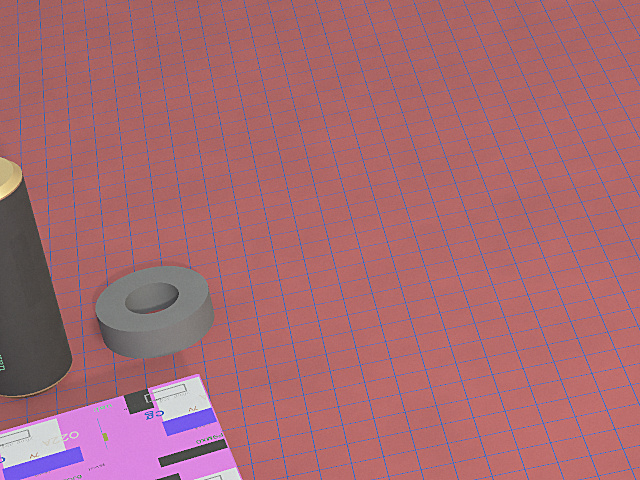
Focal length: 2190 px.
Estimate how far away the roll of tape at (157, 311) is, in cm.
124.9
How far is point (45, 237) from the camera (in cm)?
139.2
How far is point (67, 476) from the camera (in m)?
1.08
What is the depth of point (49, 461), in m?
1.09
